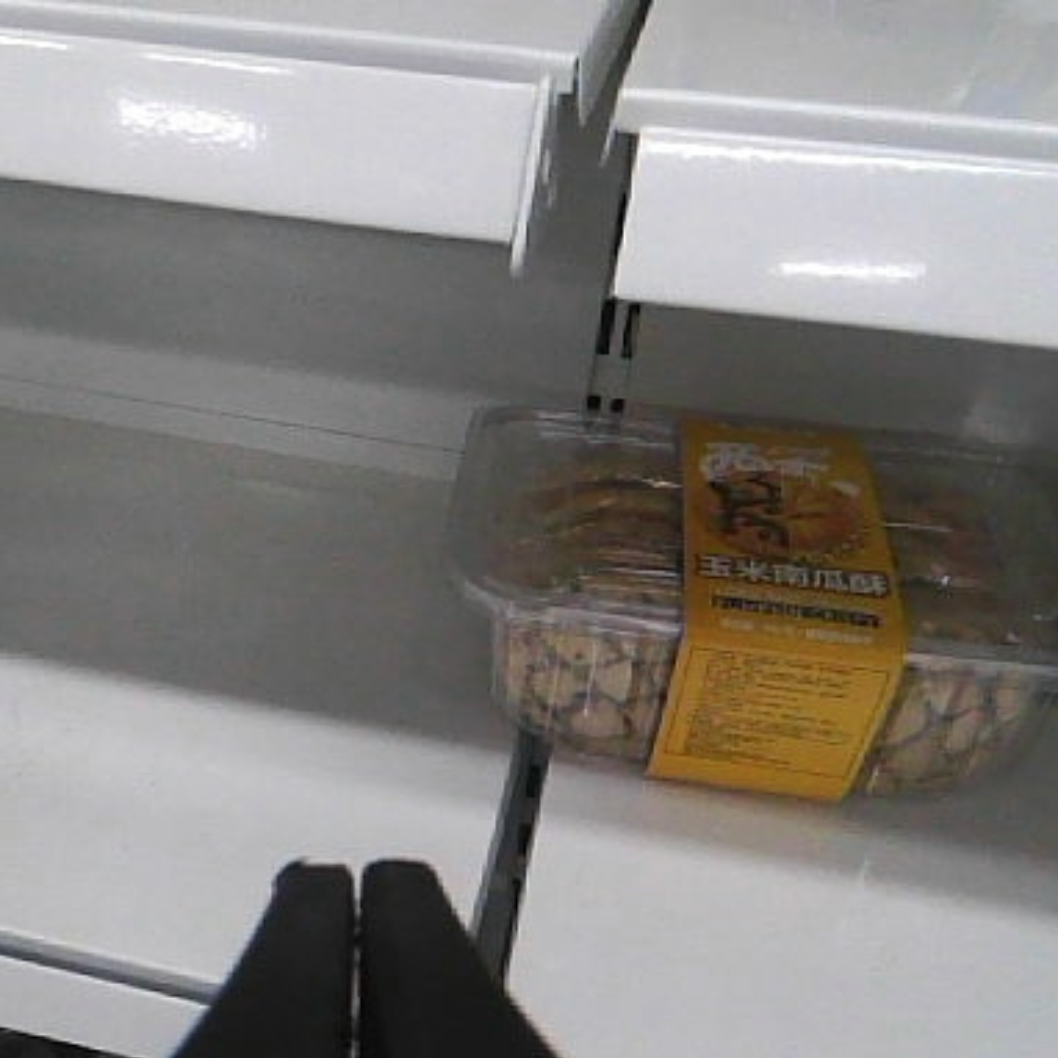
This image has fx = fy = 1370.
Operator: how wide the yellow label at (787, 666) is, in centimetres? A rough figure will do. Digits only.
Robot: 7
